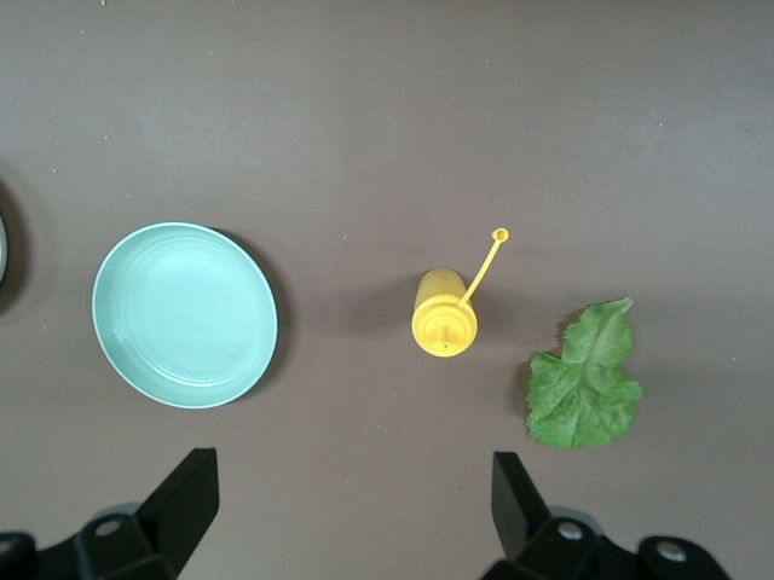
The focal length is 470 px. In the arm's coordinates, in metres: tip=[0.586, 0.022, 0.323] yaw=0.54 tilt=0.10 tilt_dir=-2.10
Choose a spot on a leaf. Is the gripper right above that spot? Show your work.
Leaf: pixel (582, 398)
Going straight down, the gripper lands at: (404, 298)
Gap right in the image ~ 0.183 m
Gap up in the image ~ -0.103 m
Image right, in the arm's axes = (cos(yaw), sin(yaw)) = (cos(0.54), sin(0.54)) = (0.858, 0.514)
Image up, in the arm's axes = (-sin(yaw), cos(yaw)) = (-0.514, 0.858)
Move = gap right * image right + gap up * image up = 0.183 * (0.858, 0.514) + (-0.103) * (-0.514, 0.858) = (0.210, 0.006) m
Goal = tip + move = (0.586, 0.022) + (0.210, 0.006) = (0.796, 0.028) m
Distance to move = sqrt(0.210**2 + 0.006**2) = 0.210 m
Lined up (within 0.02 m)? 0.210 >= 0.02, so no
